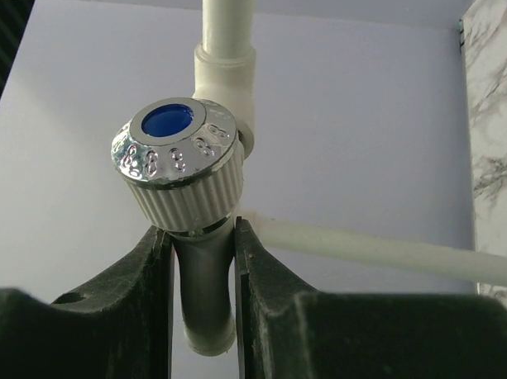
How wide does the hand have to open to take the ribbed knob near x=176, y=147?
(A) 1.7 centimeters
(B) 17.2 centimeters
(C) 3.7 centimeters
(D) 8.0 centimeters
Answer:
(C) 3.7 centimeters
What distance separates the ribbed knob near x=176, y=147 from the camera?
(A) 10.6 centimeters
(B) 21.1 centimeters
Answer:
(A) 10.6 centimeters
